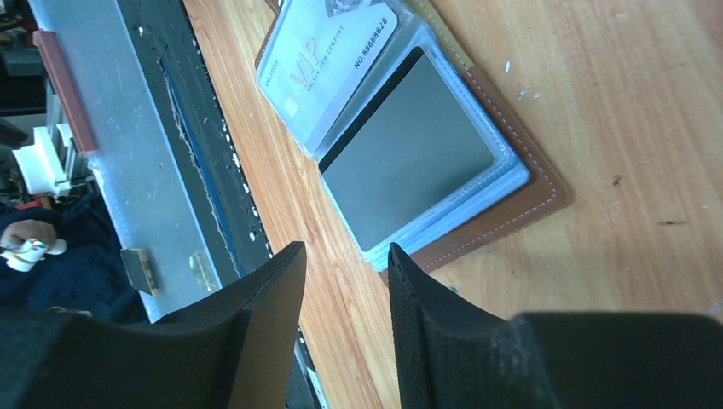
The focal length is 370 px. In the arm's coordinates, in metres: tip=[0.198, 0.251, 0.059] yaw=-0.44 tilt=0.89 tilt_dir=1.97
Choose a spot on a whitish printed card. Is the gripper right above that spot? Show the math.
Whitish printed card: pixel (330, 38)
Spot straight below the gripper: (389, 229)
Offset right in the image ~ -0.034 m
Offset up in the image ~ 0.084 m
Image right, in the arm's axes = (cos(yaw), sin(yaw)) = (cos(-0.44), sin(-0.44)) = (0.905, -0.426)
Image up, in the arm's axes = (-sin(yaw), cos(yaw)) = (0.426, 0.905)
Move = offset right * image right + offset up * image up = -0.034 * (0.905, -0.426) + 0.084 * (0.426, 0.905) = (0.005, 0.091) m
Target = tip + move = (0.198, 0.251) + (0.005, 0.091) = (0.203, 0.342) m
Distance to move = sqrt(0.005**2 + 0.091**2) = 0.091 m
Lined up (within 0.02 m)? 0.091 >= 0.02, so no
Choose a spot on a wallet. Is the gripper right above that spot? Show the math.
Wallet: pixel (543, 196)
Spot straight below the gripper: (389, 229)
Offset right in the image ~ 0.060 m
Offset up in the image ~ 0.027 m
Image right, in the arm's axes = (cos(yaw), sin(yaw)) = (cos(-0.44), sin(-0.44)) = (0.905, -0.426)
Image up, in the arm's axes = (-sin(yaw), cos(yaw)) = (0.426, 0.905)
Move = offset right * image right + offset up * image up = 0.060 * (0.905, -0.426) + 0.027 * (0.426, 0.905) = (0.066, -0.001) m
Target = tip + move = (0.198, 0.251) + (0.066, -0.001) = (0.264, 0.250) m
Distance to move = sqrt(0.066**2 + (-0.001)**2) = 0.066 m
Lined up (within 0.02 m)? 0.066 >= 0.02, so no
